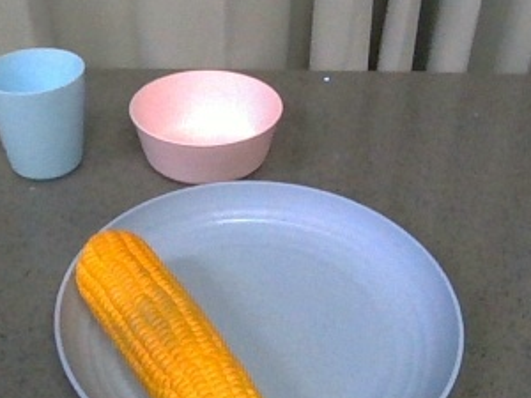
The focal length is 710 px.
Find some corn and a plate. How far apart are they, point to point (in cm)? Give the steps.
Corn: pixel (179, 356), depth: about 33.9 cm
Plate: pixel (337, 310), depth: about 42.5 cm
Gap in the image plane: about 9.2 cm
Depth gap = 42.5 - 33.9 = 8.6 cm
Straight-line distance = sqrt(gap in the image plane^2 + depth gap^2) = sqrt(9.2^2 + 8.6^2) = 12.6 cm
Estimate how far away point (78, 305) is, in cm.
40.0
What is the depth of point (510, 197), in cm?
53.1
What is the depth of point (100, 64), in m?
0.739
